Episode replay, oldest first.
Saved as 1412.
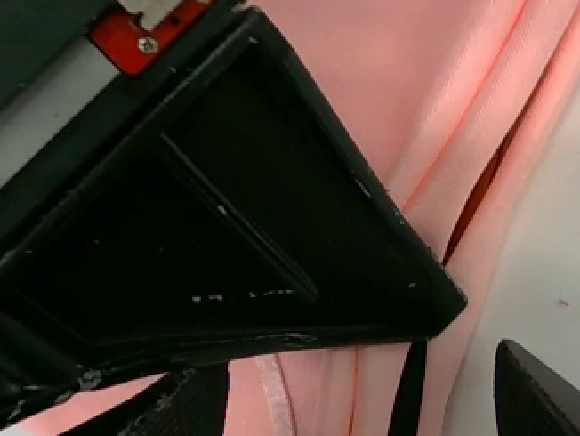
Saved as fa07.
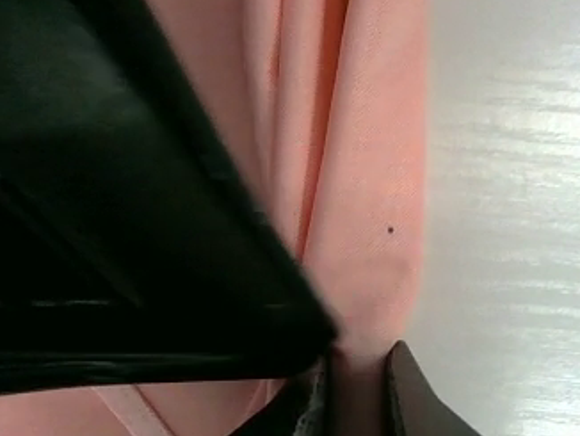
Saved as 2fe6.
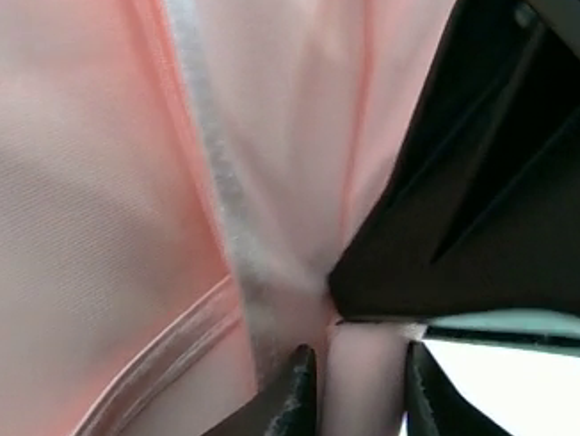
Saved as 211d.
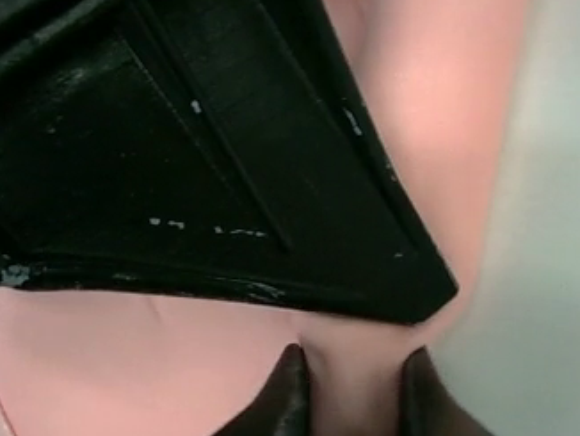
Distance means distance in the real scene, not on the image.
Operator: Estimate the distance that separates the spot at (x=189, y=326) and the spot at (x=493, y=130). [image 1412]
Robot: 8.5 cm.
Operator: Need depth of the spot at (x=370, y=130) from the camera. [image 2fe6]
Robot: 17.3 cm.
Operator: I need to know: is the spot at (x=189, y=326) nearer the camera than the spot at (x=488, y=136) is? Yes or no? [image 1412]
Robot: Yes.
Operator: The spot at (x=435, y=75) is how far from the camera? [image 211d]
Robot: 15.2 cm.
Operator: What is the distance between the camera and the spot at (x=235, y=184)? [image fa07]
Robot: 9.9 cm.
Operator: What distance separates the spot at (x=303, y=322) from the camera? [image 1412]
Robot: 13.6 cm.
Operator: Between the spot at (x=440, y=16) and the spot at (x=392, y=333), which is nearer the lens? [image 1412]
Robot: The spot at (x=392, y=333).
